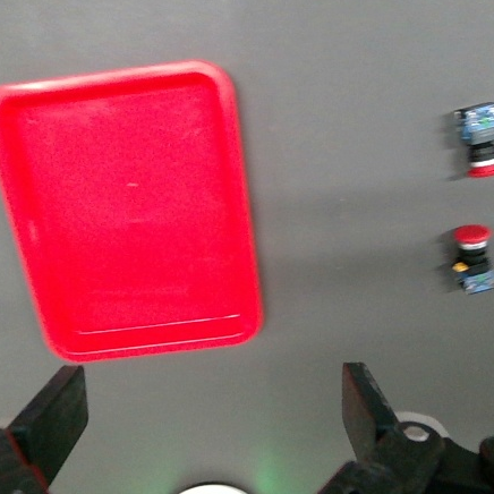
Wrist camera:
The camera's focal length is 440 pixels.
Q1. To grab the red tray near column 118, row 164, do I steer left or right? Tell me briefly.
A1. Left for the red tray.

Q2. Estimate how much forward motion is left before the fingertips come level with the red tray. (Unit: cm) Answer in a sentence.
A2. It's 34.6cm.

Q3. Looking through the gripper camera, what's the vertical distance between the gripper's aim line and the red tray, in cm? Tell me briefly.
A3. About 10.3cm up.

